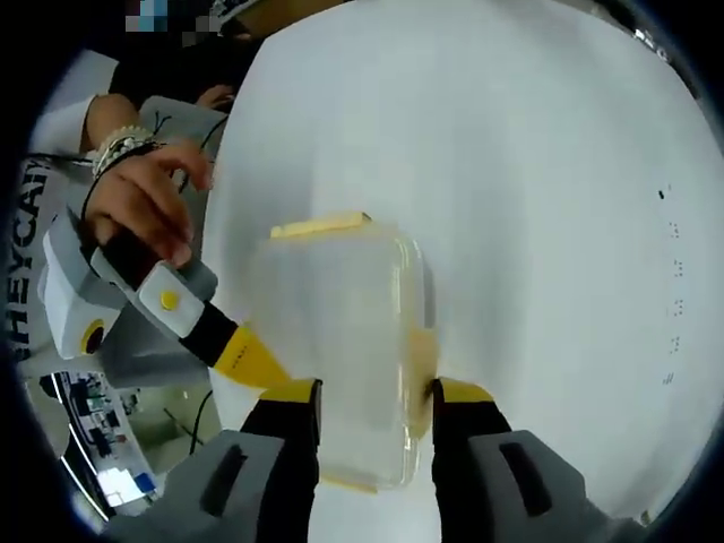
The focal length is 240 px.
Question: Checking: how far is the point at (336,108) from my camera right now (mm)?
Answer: 219

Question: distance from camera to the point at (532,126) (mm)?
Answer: 155

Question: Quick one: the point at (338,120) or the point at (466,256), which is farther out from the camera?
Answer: point at (338,120)

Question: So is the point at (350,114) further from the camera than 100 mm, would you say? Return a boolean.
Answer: true

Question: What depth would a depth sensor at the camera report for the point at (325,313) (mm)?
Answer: 175

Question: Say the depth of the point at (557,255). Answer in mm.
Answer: 149

